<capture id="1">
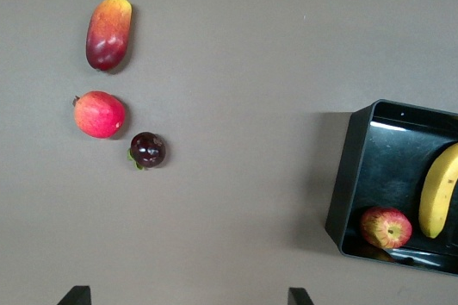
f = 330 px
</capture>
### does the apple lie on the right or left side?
Right.

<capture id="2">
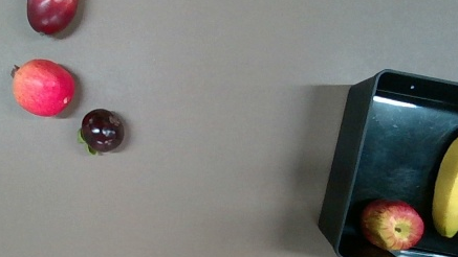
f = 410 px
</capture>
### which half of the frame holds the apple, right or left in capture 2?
Right.

